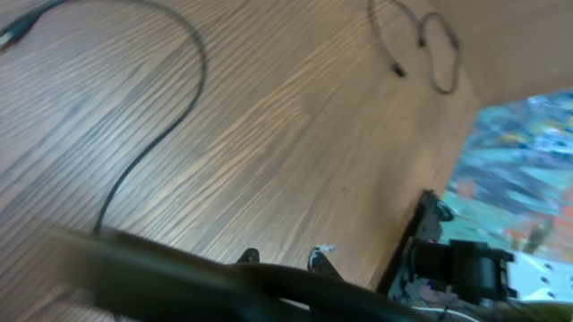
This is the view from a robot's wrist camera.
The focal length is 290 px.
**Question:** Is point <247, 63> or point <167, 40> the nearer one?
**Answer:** That's point <167, 40>.

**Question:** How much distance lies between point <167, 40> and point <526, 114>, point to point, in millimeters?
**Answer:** About 919 mm apart.

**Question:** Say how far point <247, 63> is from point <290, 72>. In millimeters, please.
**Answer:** approx 74 mm

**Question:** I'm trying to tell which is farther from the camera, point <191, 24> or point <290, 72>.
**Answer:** Point <290, 72> is more distant.

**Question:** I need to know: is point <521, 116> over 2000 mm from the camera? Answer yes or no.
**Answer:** no

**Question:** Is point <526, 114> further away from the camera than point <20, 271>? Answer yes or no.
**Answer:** yes

